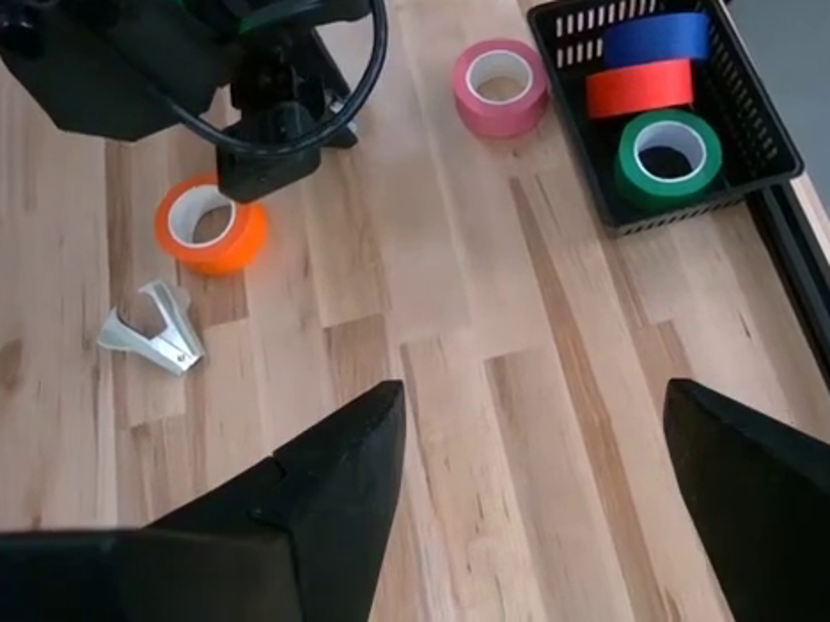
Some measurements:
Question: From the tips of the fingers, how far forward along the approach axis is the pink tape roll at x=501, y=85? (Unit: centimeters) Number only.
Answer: 32.8

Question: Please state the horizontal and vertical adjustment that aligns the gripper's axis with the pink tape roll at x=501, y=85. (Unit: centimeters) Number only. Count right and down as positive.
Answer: -0.2, -5.7

